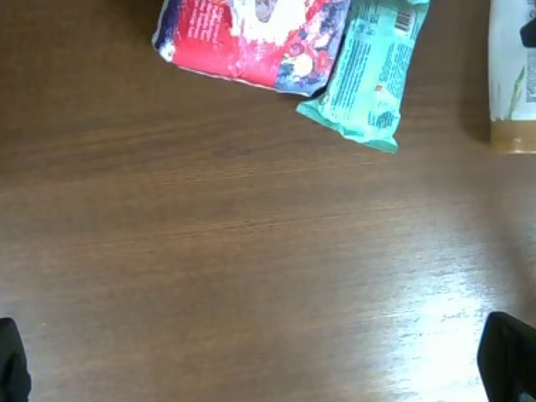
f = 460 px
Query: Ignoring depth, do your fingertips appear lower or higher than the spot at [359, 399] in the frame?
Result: The fingertips are higher in the frame.
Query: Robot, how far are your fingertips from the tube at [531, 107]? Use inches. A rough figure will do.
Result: About 14 inches from the tube at [531, 107].
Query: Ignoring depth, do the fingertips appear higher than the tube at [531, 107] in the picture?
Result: No.
